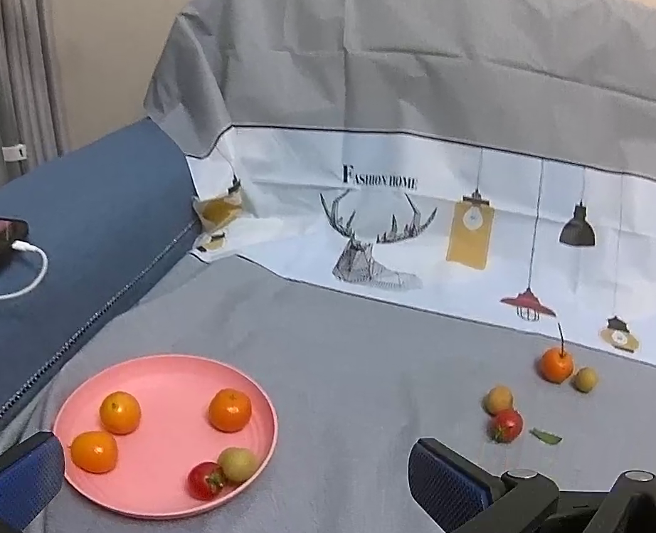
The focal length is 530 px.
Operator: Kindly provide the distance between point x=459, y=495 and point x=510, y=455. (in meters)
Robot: 0.41 meters
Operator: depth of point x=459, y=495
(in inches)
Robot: 4 inches
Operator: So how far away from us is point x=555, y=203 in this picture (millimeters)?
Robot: 765 millimeters
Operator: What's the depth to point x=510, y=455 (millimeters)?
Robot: 468 millimeters
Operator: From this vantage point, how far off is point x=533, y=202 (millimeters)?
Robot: 772 millimeters
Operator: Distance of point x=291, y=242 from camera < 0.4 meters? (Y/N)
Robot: N
